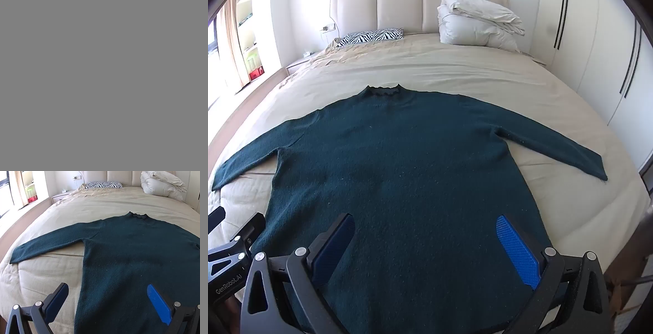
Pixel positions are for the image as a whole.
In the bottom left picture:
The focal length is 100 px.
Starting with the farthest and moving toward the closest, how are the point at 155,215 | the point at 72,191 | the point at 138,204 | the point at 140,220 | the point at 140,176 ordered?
the point at 72,191, the point at 140,176, the point at 138,204, the point at 155,215, the point at 140,220

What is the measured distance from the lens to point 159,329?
0.364 ft

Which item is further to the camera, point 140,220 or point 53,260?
point 140,220

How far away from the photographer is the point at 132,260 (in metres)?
0.247

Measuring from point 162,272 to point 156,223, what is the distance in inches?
11.06

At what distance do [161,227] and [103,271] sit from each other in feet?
1.099

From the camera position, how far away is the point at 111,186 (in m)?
1.208

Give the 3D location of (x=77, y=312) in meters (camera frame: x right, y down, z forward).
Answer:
(-0.046, 0.116, 0.157)

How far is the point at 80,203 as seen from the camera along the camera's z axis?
0.661 metres

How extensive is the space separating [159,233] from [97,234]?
0.796ft

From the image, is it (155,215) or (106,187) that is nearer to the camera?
(155,215)

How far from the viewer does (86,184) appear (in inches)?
52.81

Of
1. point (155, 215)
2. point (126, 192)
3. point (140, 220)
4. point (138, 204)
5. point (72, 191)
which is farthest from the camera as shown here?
point (72, 191)

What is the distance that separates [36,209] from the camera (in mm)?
1211

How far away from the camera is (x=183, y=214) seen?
53.6 cm

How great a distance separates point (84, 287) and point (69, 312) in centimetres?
6.9

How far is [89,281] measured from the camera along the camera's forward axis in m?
0.223

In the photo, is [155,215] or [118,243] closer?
[118,243]

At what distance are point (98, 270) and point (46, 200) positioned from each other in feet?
5.914

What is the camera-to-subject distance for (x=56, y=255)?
0.976 feet

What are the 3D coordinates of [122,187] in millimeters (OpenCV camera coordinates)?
(325, -1010, 1208)

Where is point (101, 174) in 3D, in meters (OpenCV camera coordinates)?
(0.000, -1.388, 1.292)

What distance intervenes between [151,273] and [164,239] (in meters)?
0.184
